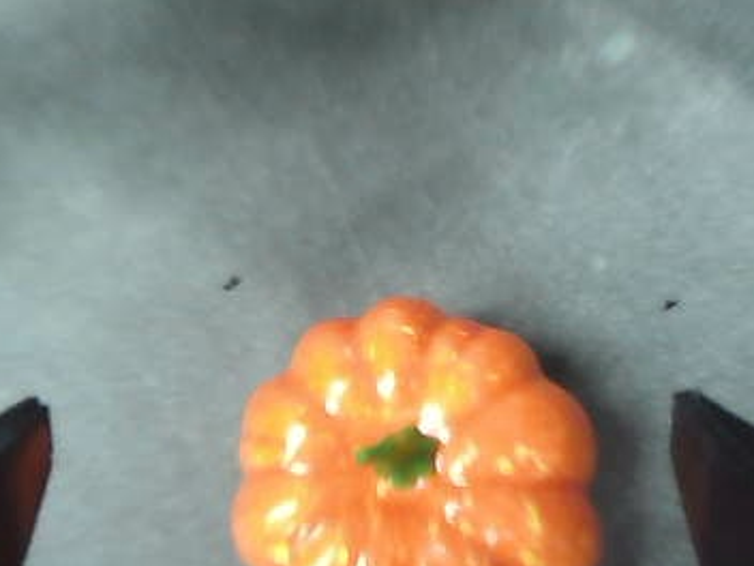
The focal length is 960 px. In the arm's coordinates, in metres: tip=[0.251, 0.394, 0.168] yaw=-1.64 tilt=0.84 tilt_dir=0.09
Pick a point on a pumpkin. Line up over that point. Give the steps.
Pumpkin: pixel (416, 485)
Spot straight below the gripper: (428, 519)
Error right in the picture: about -0.002 m
Error up in the picture: about 0.007 m
Picture right, in the arm's axes = (cos(yaw), sin(yaw)) = (cos(-1.64), sin(-1.64)) = (-0.069, -0.998)
Picture up, in the arm's axes = (-sin(yaw), cos(yaw)) = (0.998, -0.069)
Move = error right * picture right + error up * picture up = -0.002 * (-0.069, -0.998) + 0.007 * (0.998, -0.069) = (0.007, 0.002) m
Goal = tip + move = (0.251, 0.394) + (0.007, 0.002) = (0.258, 0.396) m
Length of the move = sqrt(0.007^2 + 0.002^2) = 0.007 m
Already lined up (within 0.02 m)? 0.007 < 0.02, so yes
